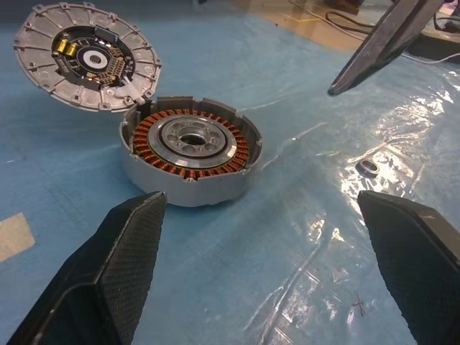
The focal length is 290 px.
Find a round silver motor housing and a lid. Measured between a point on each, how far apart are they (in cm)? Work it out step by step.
Round silver motor housing: at (210, 190), depth ≈ 16.6 cm
Lid: at (80, 53), depth ≈ 19.3 cm
Gap across the image ≈ 13.0 cm
Depth gap = 19.3 - 16.6 = 2.7 cm
Total distance = √(gap across the image² + depth gap²) = √(13.0² + 2.7²) = 13.3 cm
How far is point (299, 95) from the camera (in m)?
0.36
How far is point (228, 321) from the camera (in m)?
0.14
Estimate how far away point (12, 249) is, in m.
0.15
